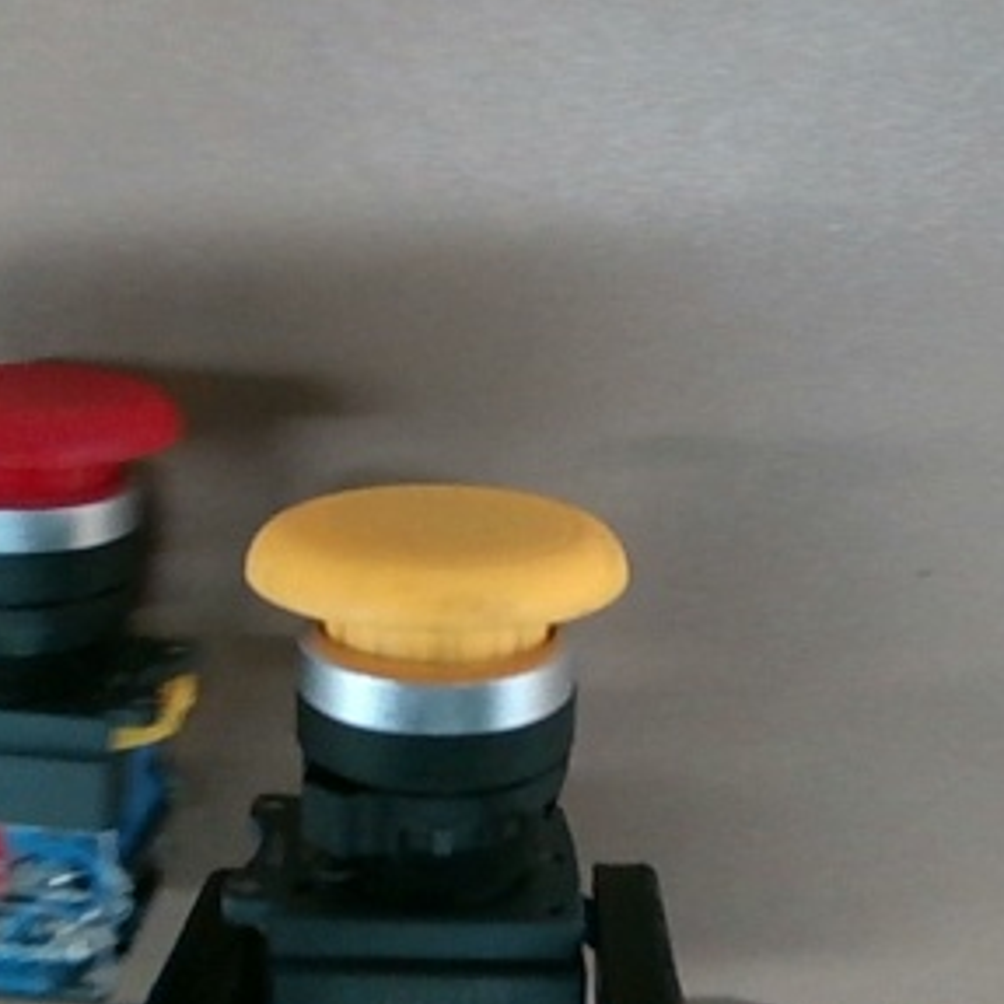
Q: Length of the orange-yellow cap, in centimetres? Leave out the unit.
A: 3.9
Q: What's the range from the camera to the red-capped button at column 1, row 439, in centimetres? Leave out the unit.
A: 16.2
